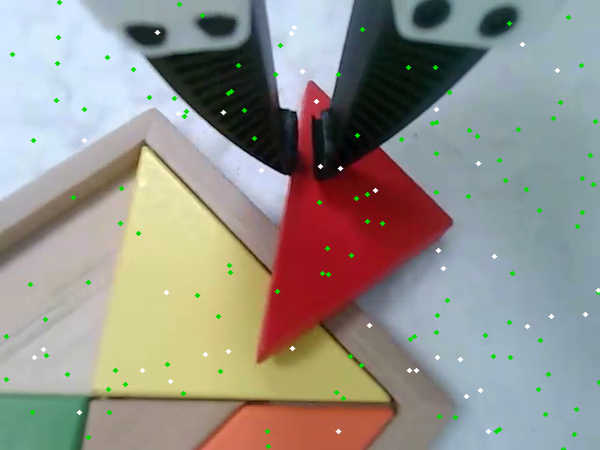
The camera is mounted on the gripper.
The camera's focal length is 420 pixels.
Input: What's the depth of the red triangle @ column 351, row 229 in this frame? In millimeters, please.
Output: About 126 millimetres.
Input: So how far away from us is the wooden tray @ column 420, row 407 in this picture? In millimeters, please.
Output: About 107 millimetres.
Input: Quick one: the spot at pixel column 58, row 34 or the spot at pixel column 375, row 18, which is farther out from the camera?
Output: The spot at pixel column 58, row 34.
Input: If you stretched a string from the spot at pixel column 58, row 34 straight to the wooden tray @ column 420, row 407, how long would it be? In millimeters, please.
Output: About 177 millimetres.
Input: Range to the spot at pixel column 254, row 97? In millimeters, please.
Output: About 96 millimetres.
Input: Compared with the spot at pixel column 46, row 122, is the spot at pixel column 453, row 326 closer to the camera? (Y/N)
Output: Y.
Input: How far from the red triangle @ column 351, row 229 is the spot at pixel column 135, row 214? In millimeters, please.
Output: About 64 millimetres.
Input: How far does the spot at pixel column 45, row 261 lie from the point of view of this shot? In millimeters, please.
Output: About 121 millimetres.
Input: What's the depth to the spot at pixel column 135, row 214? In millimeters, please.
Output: About 125 millimetres.
